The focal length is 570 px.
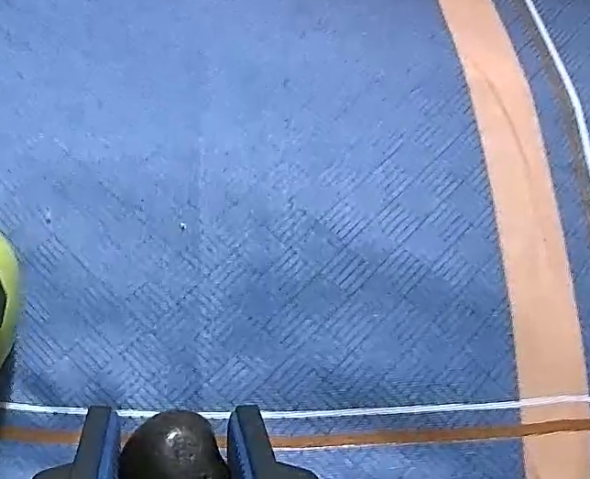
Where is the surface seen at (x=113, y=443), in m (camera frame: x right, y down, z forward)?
(-0.035, 0.040, 0.102)

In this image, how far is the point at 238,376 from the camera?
0.486 ft

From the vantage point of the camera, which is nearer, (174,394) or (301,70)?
(174,394)

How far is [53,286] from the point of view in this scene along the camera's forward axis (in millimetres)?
155

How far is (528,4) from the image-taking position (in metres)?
0.218

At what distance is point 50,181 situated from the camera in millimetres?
168

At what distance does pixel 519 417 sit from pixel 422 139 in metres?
0.091

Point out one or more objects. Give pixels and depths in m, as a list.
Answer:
- small dark wrinkled fruit (175,470): 0.117 m

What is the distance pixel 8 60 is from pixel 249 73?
0.094 meters

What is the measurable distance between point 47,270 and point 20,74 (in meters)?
0.083

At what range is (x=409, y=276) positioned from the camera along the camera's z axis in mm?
162

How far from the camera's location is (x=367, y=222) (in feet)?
0.549

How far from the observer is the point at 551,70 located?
0.657 feet

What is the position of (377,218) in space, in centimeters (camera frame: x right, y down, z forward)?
(2.5, -0.6, 16.8)

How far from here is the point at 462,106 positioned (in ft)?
0.616

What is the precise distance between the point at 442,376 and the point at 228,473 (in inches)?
2.58

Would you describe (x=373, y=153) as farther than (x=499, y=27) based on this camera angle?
No
